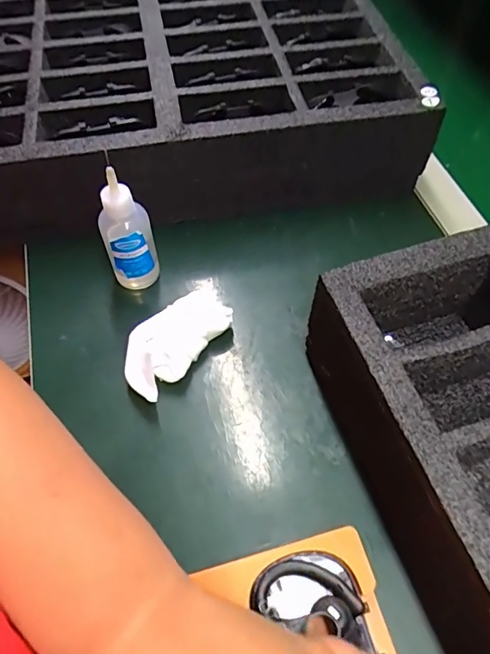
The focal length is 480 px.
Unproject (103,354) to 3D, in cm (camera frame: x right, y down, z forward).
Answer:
(-10.4, 2.0, 35.1)

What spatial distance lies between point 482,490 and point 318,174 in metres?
0.265

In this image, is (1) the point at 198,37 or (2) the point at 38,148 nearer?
(2) the point at 38,148

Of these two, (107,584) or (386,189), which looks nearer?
(107,584)

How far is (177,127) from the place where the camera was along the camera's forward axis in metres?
0.352

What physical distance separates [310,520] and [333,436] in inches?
2.17

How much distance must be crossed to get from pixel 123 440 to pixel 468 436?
0.207 metres

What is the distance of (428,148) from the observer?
40.3cm

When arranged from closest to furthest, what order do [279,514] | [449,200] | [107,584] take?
[107,584] < [279,514] < [449,200]

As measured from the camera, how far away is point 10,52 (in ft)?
1.423

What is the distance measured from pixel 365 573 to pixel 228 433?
114 mm

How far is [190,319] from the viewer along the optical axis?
34.5 centimetres

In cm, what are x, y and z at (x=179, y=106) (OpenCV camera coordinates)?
(-5.1, -17.1, 37.1)

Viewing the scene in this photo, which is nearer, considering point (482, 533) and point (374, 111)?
point (482, 533)

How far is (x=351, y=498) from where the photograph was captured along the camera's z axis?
0.293 metres

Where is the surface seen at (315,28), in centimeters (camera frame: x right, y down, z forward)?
(6.8, -29.0, 46.3)

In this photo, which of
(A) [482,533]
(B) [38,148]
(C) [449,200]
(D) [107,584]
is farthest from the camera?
(C) [449,200]

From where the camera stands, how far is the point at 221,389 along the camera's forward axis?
1.091 feet

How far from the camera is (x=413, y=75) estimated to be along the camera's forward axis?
1.339 ft

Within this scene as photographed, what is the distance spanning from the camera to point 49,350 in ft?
1.161

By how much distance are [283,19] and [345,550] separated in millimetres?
473

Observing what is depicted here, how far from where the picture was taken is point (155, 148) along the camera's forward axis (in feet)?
1.159

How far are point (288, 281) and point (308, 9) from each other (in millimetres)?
310
